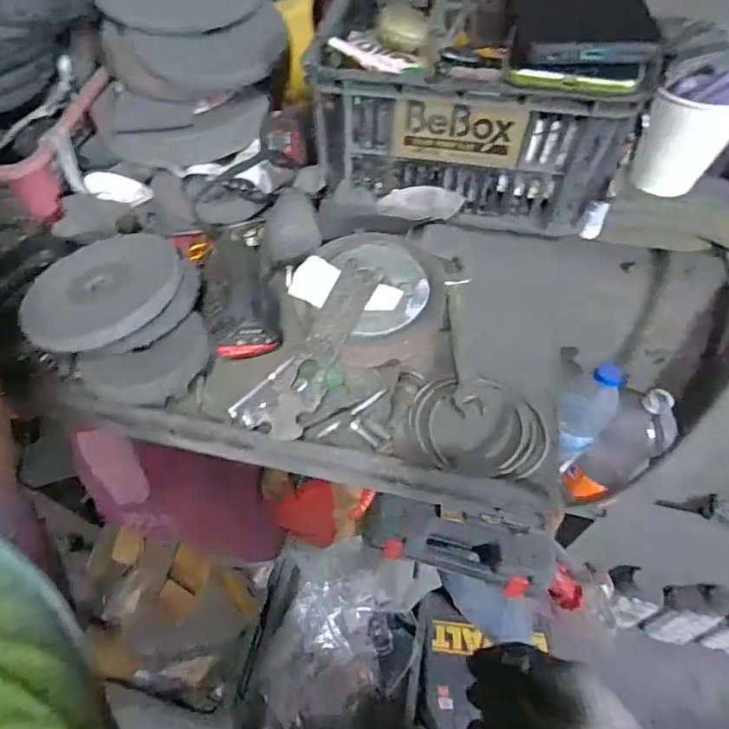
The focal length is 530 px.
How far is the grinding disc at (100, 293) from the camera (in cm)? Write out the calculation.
Opposite edges: (22, 333), (179, 254)
Physical size ≈ 12.7 cm
Apparent size = sqrt((179 - 22)^2 + (333 - 254)^2) = 176 px
Depth = focal length * physical size / apparent size = 530 * 12.7 / 176 = 38.2 cm
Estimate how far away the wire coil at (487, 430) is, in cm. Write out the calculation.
Opposite edges: (407, 434), (549, 434)
Physical size ≈ 9.0 cm
Apparent size = 549 - 407 = 142 px
Depth = focal length * physical size / apparent size = 530 * 9.0 / 142 = 33.6 cm
